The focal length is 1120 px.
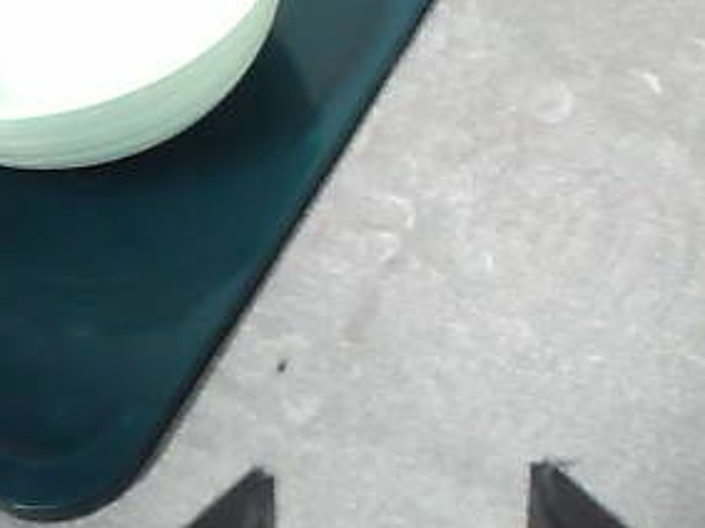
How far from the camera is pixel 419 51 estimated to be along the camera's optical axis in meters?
0.353

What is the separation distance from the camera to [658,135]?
332 mm

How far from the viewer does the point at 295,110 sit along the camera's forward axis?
1.114ft

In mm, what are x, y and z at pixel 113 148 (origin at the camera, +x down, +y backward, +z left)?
(-30, -293, 62)

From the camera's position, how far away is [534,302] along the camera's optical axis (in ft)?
1.006

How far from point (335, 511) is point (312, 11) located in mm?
163

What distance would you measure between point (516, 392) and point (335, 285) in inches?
2.31

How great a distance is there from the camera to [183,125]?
0.993ft

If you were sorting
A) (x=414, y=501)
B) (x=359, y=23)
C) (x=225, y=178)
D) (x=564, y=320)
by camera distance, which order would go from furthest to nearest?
1. (x=359, y=23)
2. (x=225, y=178)
3. (x=564, y=320)
4. (x=414, y=501)

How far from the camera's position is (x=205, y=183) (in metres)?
0.328

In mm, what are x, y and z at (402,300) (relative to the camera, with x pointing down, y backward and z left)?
(10, -310, -14)

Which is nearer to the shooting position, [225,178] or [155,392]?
[155,392]

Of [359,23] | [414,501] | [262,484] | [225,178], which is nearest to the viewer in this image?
[262,484]

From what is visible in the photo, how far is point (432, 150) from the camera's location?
0.334 meters

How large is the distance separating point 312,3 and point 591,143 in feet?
0.333

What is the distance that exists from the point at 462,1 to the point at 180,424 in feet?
0.541

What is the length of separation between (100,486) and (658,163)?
17.9cm

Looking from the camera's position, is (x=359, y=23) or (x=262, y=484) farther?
(x=359, y=23)

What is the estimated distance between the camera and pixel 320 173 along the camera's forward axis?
32.7 cm

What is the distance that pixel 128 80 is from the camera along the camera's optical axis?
0.272 m

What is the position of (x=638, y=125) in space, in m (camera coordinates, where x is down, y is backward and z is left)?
(-0.042, -0.334, -0.086)

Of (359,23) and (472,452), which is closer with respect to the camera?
(472,452)

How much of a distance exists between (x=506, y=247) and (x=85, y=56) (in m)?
0.143
